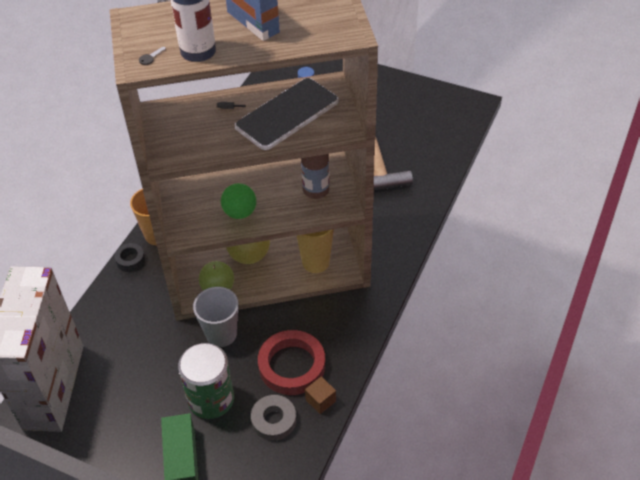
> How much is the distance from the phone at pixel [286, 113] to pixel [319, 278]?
~0.35 m
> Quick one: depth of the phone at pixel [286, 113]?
About 1.34 m.
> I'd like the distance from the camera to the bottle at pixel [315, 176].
Estimated at 1.43 m.
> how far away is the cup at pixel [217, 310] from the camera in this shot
About 1.52 m from the camera.
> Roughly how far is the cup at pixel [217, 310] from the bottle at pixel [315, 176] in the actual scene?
~0.29 m
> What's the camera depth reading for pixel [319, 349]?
It's about 1.47 m away.
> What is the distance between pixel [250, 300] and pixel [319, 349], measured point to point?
Estimated: 0.16 m.
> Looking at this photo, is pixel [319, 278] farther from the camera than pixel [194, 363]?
Yes
